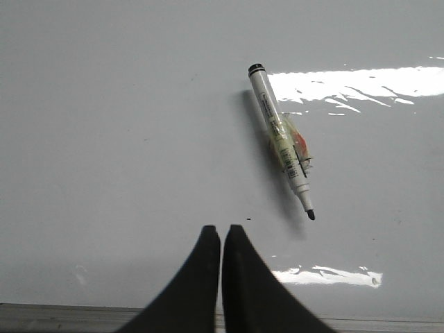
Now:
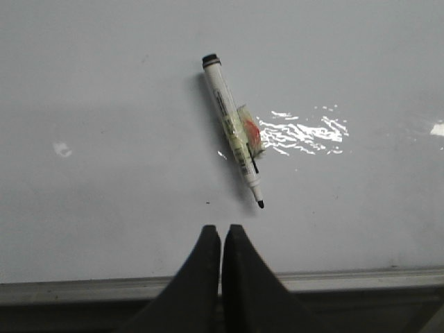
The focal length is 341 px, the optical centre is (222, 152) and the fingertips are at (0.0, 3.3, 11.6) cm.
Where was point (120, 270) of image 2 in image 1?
[139, 298]
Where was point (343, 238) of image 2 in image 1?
[415, 275]
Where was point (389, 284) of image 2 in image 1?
out of view
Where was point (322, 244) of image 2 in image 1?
[389, 281]
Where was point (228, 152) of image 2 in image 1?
[272, 165]
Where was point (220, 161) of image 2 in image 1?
[264, 174]
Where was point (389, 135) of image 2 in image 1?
out of view
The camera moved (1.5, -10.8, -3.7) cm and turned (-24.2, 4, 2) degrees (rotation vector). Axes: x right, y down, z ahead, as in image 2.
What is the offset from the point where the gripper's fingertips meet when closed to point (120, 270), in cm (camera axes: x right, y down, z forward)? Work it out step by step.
In image 1: (139, 298)
Lens distortion: small
Corrected for the turn = (139, 298) rotated by (24.2, -4, -2) degrees = (123, 150)
Parallax in y = 150 − 270 = -120 px
Pixels from centre = 150 − 152 = -2 px
Depth = (focal length × move down − pixels from centre × move ahead) ÷ parallax = (341 × (-10.8) − (-2) × (-3.7)) ÷ (-120) = (-3682.8 − 7.4) ÷ (-120) = -3690.2 ÷ (-120) = 30.8 cm
Right of the camera = (x − centre x) × depth ÷ focal length = (120 − 222) × 30.8 ÷ 341 = -9.2 cm
Down from the camera = (y − centre y) × depth ÷ focal length = (270 − 152) × 30.8 ÷ 341 = 10.7 cm
From the fingertips = (right, down, depth) − fingertips = (-9.2, 10.7, 30.8) − (0.0, 3.3, 11.6) = (-9.2, 7.4, 19.2) cm
Between the fingers? no
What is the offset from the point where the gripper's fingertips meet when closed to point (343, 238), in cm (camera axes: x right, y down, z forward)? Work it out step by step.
In image 1: (415, 275)
Lens distortion: small
Corrected for the turn = (415, 275) rotated by (24.2, -4, -2) degrees = (377, 119)
Parallax in y = 119 − 238 = -119 px
Pixels from centre = 119 − 152 = -33 px
Depth = (focal length × move down − pixels from centre × move ahead) ÷ parallax = (341 × (-10.8) − (-33) × (-3.7)) ÷ (-119) = (-3682.8 − 122.1) ÷ (-119) = -3804.9 ÷ (-119) = 32.0 cm
Right of the camera = (x − centre x) × depth ÷ focal length = (343 − 222) × 32.0 ÷ 341 = 11.4 cm
Down from the camera = (y − centre y) × depth ÷ focal length = (238 − 152) × 32.0 ÷ 341 = 8.1 cm
From the fingertips = (right, down, depth) − fingertips = (11.4, 8.1, 32.0) − (0.0, 3.3, 11.6) = (11.4, 4.8, 20.4) cm
Between the fingers? no
